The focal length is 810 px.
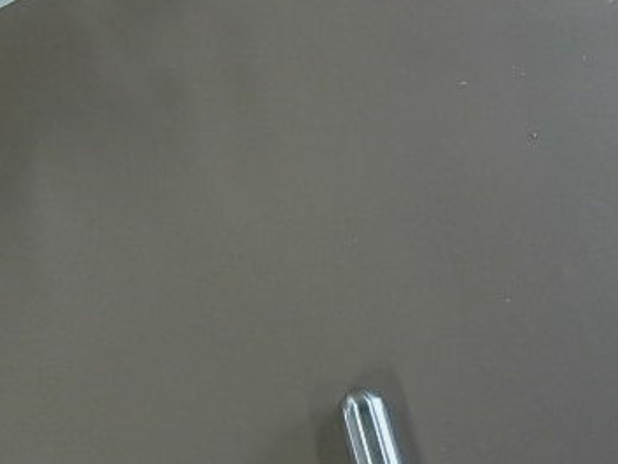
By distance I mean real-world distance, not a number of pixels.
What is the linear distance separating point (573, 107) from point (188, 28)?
0.221 metres

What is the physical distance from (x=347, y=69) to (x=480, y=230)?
11.6 cm

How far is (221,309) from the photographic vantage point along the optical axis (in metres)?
0.421

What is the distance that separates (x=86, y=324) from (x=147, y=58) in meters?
0.145

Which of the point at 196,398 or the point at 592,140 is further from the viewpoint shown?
the point at 592,140

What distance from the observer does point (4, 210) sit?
429mm

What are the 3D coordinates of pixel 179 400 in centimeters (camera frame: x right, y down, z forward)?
(-6.2, 8.2, 41.1)

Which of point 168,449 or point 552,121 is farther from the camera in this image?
point 552,121

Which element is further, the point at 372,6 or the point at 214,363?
the point at 372,6

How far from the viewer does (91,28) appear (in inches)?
17.82

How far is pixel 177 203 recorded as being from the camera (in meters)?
0.432

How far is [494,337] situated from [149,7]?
10.23 inches

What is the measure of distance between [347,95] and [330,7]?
2.14 inches

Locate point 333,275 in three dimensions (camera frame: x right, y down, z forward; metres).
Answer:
(0.013, 0.023, 0.426)

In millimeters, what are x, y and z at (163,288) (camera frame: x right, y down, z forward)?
(-73, 28, 423)

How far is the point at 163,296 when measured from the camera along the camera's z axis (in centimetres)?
42.1

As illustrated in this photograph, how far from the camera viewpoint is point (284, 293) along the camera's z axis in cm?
42.3

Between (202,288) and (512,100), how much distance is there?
199 millimetres

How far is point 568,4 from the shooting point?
46.4 centimetres

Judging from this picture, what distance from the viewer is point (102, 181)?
1.423ft

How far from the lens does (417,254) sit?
0.429 metres
